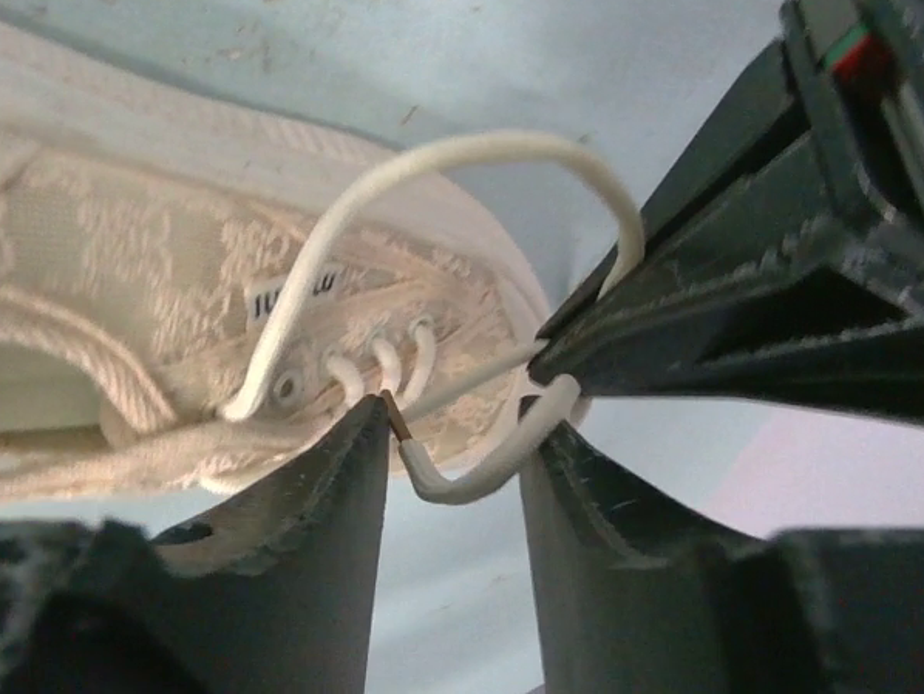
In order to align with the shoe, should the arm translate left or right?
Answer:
left
